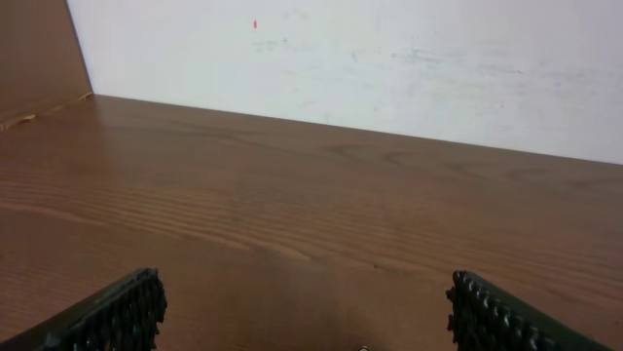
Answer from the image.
**Question:** From the camera, how far is the spot at pixel (192, 245)?
**Answer:** The spot at pixel (192, 245) lies at roughly 324 millimetres from the camera.

**Question:** What is the distance between the camera and the spot at pixel (341, 277)?
**Answer:** Along the camera's viewing axis, the spot at pixel (341, 277) is 306 millimetres out.

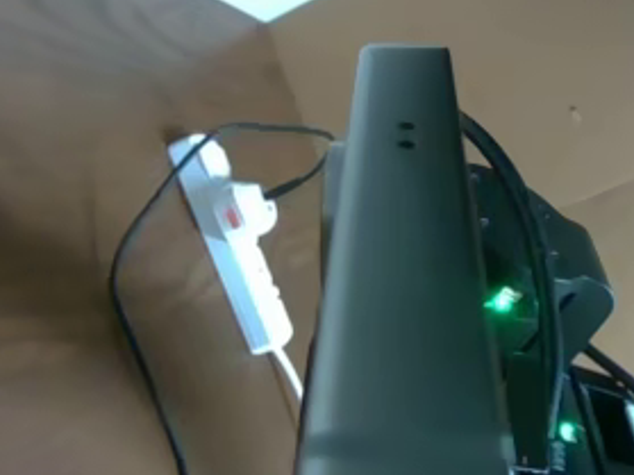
**Question:** From the camera, how far is the spot at pixel (217, 194)?
**Answer:** The spot at pixel (217, 194) lies at roughly 671 millimetres from the camera.

**Question:** What is the distance between the camera and the spot at pixel (35, 271)?
**Answer:** Along the camera's viewing axis, the spot at pixel (35, 271) is 473 millimetres out.

